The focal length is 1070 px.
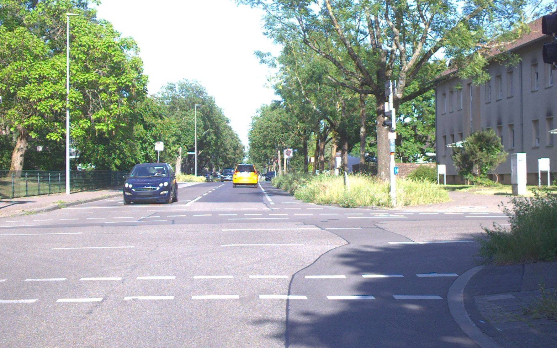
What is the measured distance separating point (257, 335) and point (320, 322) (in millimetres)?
944

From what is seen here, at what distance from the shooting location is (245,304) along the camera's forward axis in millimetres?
10941

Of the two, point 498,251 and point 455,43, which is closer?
point 498,251

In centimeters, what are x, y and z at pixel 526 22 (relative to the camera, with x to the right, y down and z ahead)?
(870, -531, 3783)

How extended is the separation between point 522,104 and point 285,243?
3966cm

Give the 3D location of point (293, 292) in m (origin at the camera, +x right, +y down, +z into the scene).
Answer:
(0.16, 1.31, 11.94)

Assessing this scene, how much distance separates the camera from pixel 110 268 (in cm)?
1483

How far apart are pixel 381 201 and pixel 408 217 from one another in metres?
6.17

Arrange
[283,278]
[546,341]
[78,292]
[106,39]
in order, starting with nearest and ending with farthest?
[546,341] → [78,292] → [283,278] → [106,39]

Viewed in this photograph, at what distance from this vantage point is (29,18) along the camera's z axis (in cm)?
6041

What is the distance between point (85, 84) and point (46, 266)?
127 feet

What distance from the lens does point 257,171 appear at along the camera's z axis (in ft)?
233

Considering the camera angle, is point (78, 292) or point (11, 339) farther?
point (78, 292)

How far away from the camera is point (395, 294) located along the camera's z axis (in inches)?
466

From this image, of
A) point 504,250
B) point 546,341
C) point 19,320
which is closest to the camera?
point 546,341

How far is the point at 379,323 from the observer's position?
389 inches

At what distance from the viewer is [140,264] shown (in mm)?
15243

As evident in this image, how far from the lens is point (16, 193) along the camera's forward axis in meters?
40.0

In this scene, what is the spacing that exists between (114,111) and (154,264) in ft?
126

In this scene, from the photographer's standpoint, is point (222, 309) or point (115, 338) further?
point (222, 309)

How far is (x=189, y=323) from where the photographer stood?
32.0 feet

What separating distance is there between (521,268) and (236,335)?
5.62 m

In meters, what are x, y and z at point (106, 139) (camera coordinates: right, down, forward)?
(-10.30, -2.05, 64.35)
